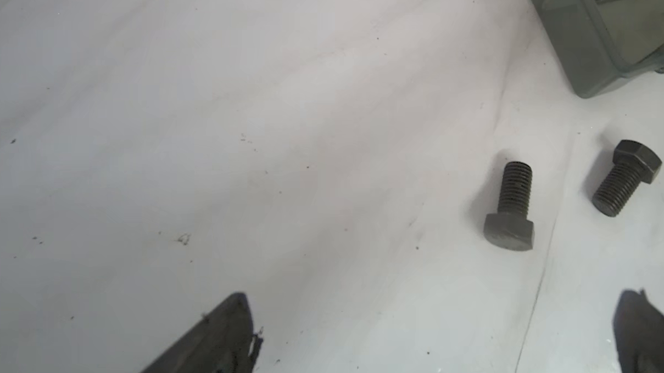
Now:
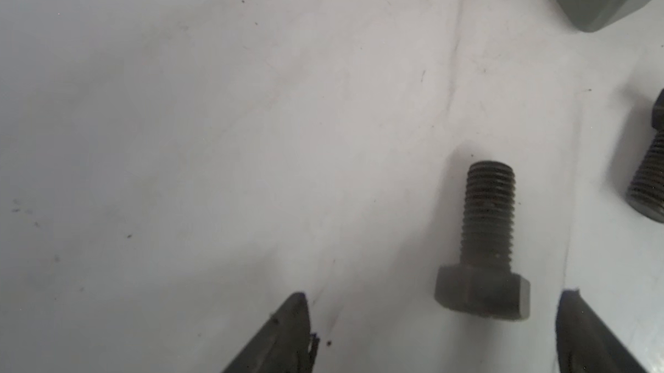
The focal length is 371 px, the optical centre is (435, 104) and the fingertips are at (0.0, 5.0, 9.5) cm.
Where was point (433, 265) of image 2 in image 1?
[482, 213]
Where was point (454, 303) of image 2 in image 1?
[494, 233]
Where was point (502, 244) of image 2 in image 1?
[524, 207]
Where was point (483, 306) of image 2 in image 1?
[514, 234]
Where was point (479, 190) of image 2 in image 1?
[512, 176]
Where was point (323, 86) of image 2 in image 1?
[422, 100]
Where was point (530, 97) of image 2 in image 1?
[544, 131]
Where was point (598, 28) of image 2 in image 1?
[589, 97]
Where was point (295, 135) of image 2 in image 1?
[404, 126]
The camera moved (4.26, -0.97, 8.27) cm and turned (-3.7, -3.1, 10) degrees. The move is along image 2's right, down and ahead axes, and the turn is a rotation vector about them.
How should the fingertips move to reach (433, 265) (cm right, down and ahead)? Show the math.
In image 1: (482, 213)
Lens distortion: small
Corrected for the turn = (482, 213) rotated by (3.7, 3.1, -10) degrees = (518, 177)
Shift in y = 177 - 265 = -88 px
Pixels from centre = 177 - 104 = 73 px
Depth = (focal length · move down - pixels from centre · move ahead) / shift = (371 · (-0.97) - 73 · 8.27) / (-88) = (-359.87 - 603.71) / (-88) = -963.58 / (-88) = 10.9 cm
Right of the camera ≈ -0.1 cm
Down from the camera ≈ 4.5 cm
From the fingertips = (right, down, depth) - fingertips = (-0.1, 4.5, 10.9) - (0.0, 5.0, 9.5) = (-0.1, -0.5, 1.4) cm
Would the fingertips close on that exact spot? no
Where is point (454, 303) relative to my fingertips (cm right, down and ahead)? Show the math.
In image 1: (494, 233)
Lens distortion: small
Corrected for the turn = (494, 233) rotated by (3.7, 3.1, -10) degrees = (533, 194)
Shift in y = 194 - 303 = -109 px
Pixels from centre = 194 - 104 = 90 px
Depth = (focal length · move down - pixels from centre · move ahead) / shift = (371 · (-0.97) - 90 · 8.27) / (-109) = (-359.87 - 744.3) / (-109) = -1104.17 / (-109) = 10.1 cm
Right of the camera ≈ 0.5 cm
Down from the camera ≈ 5.1 cm
From the fingertips = (right, down, depth) - fingertips = (0.5, 5.1, 10.1) - (0.0, 5.0, 9.5) = (0.5, 0.1, 0.6) cm
Would the fingertips close on that exact spot? yes
